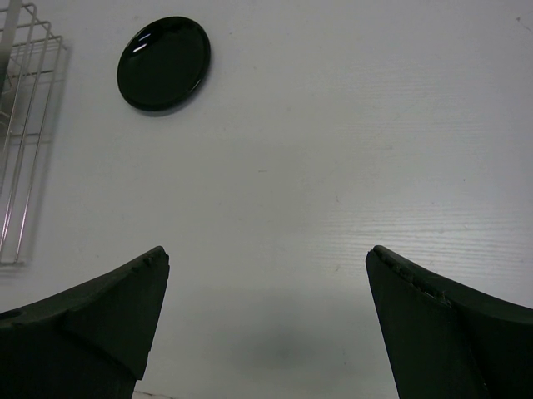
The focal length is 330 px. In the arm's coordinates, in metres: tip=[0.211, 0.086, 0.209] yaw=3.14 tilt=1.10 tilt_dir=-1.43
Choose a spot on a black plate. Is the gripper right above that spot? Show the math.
Black plate: at (163, 64)
Spot straight below the gripper: (320, 274)
Error right in the image ≈ -0.207 m
Error up in the image ≈ 0.300 m
Image right, in the arm's axes = (cos(yaw), sin(yaw)) = (cos(3.14), sin(3.14)) = (-1.000, 0.002)
Image up, in the arm's axes = (-sin(yaw), cos(yaw)) = (-0.002, -1.000)
Move = error right * image right + error up * image up = -0.207 * (-1.000, 0.002) + 0.300 * (-0.002, -1.000) = (0.206, -0.300) m
Target = tip + move = (0.211, 0.086) + (0.206, -0.300) = (0.417, -0.214) m
Length of the move = sqrt(0.206^2 + (-0.300)^2) = 0.364 m
Lined up (within 0.02 m)? 0.364 >= 0.02, so no
